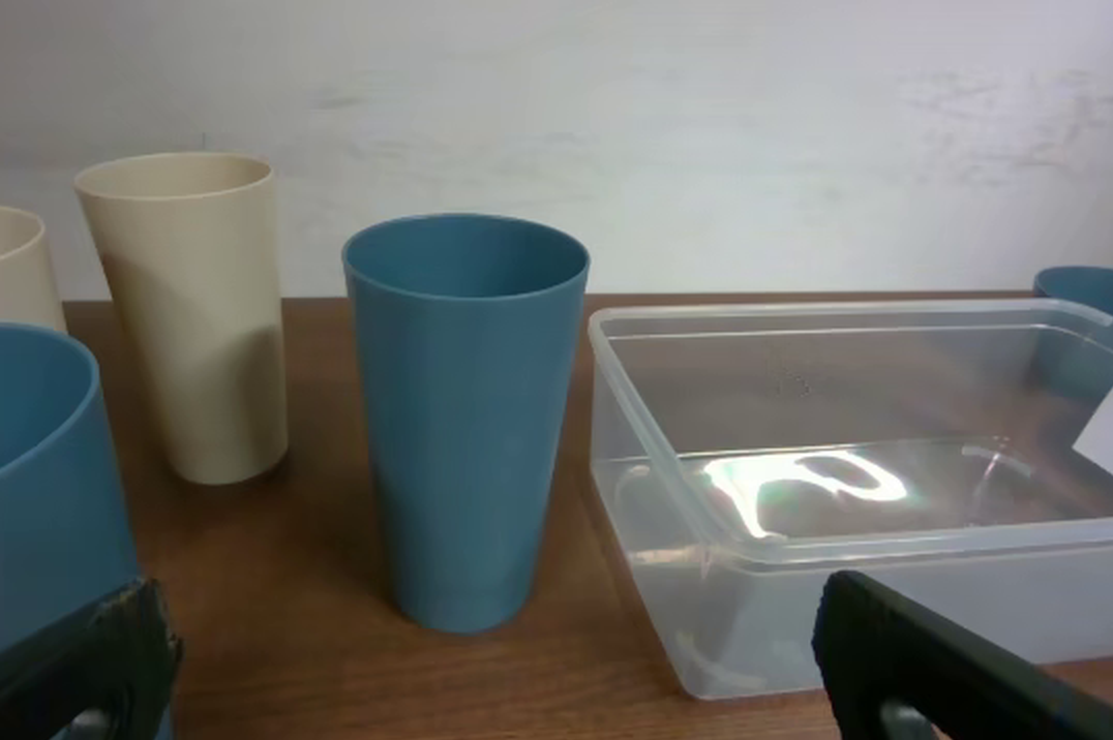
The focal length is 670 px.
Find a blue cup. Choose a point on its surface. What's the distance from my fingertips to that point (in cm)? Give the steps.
Where the fingertips would meet: pixel (495, 611), depth ~ 9.5 cm
Blue cup: pixel (466, 282), depth ~ 29.0 cm
Forward = object depth - fingertip depth = 29.0 - 9.5 = 19.5 cm
Right of the fingertips ~ -1.4 cm
Down from the fingertips ~ -7.3 cm
Total distance = sqrt(forward**2 + right**2 + down**2) = sqrt(19.5**2 + (-1.4)**2 + (-7.3)**2) = 20.9 cm
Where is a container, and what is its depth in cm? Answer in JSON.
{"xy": [869, 437], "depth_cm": 43.0}
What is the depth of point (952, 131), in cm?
61.9
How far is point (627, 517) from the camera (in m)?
0.328
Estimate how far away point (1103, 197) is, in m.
0.678
